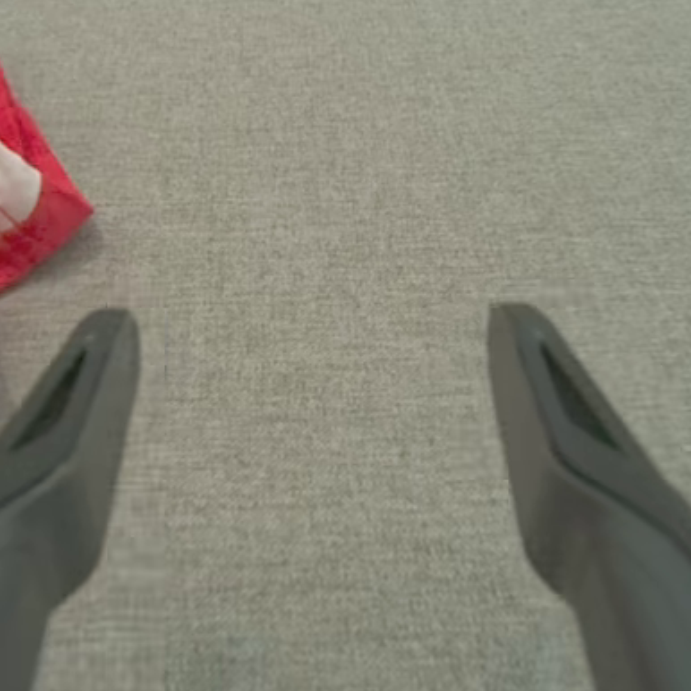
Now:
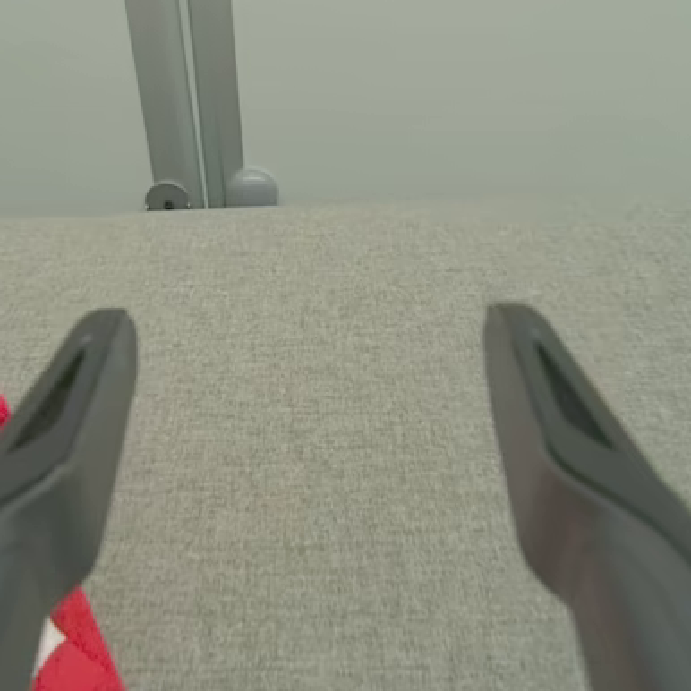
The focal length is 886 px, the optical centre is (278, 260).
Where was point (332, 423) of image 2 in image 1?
[277, 50]
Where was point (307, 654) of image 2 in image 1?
[251, 191]
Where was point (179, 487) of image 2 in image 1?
[139, 92]
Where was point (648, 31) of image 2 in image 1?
out of view
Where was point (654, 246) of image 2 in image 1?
out of view
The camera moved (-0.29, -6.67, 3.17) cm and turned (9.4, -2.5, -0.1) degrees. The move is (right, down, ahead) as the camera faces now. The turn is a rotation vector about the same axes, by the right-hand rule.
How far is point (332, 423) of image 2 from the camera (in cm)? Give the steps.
In image 1: (277, 50)
Lens distortion: small
Corrected for the turn = (277, 50) rotated by (-9.4, 2.5, 0.1) degrees = (316, 199)
Parallax in y = 199 - 423 = -224 px
Pixels from centre = 199 - 260 = -61 px
Depth = (focal length × move down - pixels from centre × move ahead) / parallax = (886 × (-6.67) - (-61) × 3.17) / (-224) = (-5909.62 - (-193.37)) / (-224) = -5716.25 / (-224) = 25.5 cm
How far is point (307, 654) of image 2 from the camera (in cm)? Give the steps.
In image 1: (251, 191)
Lens distortion: small
Corrected for the turn = (251, 191) rotated by (-9.4, 2.5, 0.1) degrees = (290, 337)
Parallax in y = 337 - 654 = -317 px
Pixels from centre = 337 - 260 = 77 px
Depth = (focal length × move down - pixels from centre × move ahead) / parallax = (886 × (-6.67) - 77 × 3.17) / (-317) = (-5909.62 - 244.09) / (-317) = -6153.71 / (-317) = 19.4 cm
